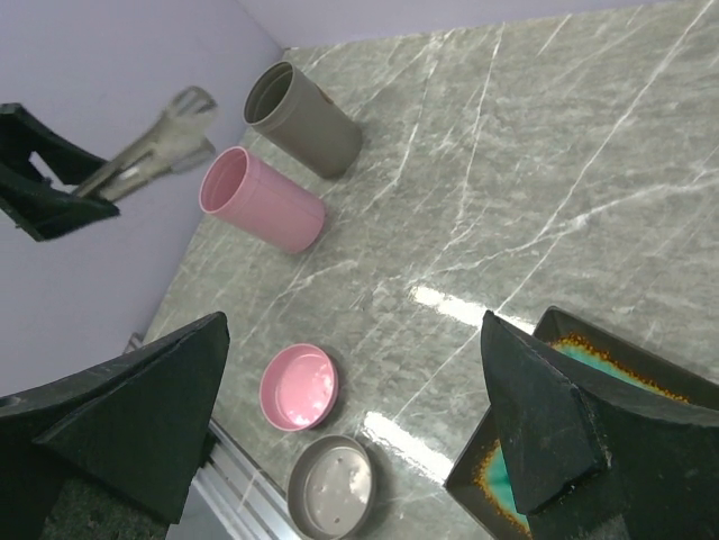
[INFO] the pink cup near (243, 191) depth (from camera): 590 mm
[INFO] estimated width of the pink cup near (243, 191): 97 mm
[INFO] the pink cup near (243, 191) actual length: 186 mm
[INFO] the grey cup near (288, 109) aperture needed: 100 mm
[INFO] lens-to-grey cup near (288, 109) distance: 604 mm
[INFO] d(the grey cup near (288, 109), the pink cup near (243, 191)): 129 mm
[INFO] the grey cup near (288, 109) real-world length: 185 mm
